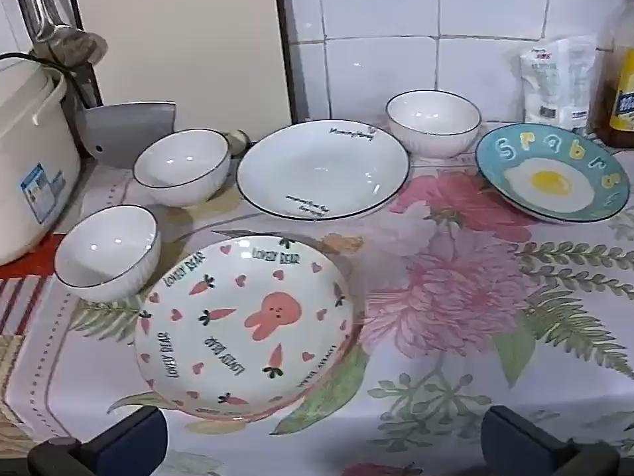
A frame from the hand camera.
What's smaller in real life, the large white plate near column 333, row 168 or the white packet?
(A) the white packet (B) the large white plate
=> (A) the white packet
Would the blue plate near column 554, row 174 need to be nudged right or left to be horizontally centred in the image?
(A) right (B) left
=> (B) left
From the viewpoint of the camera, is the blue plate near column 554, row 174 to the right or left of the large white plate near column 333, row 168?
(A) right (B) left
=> (A) right
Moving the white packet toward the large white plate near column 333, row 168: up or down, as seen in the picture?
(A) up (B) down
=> (B) down
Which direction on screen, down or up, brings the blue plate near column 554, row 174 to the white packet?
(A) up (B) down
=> (A) up
